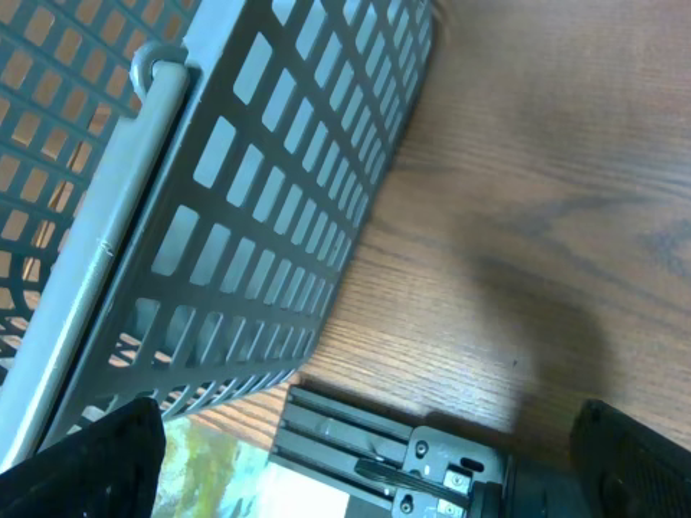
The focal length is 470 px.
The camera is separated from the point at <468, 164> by 388 mm.
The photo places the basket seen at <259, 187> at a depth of 195 mm.
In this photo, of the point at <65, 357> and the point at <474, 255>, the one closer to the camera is the point at <65, 357>.
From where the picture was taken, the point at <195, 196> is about 152 mm away.
